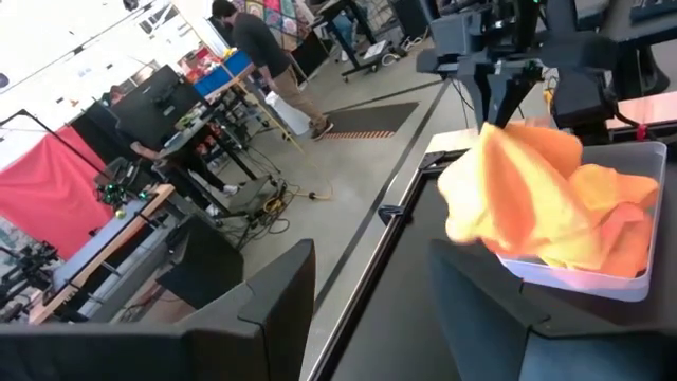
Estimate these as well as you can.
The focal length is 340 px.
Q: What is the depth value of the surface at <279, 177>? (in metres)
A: Its depth is about 3.711 m.
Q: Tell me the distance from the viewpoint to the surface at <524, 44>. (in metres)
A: Roughly 0.320 m from the viewpoint.
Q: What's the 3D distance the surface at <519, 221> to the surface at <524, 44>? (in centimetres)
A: I'd say 19.2 cm.
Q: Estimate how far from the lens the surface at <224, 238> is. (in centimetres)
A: 293.6 cm from the camera.
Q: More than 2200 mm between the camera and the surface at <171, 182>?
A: Yes.
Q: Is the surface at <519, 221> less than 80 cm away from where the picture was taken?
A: Yes.
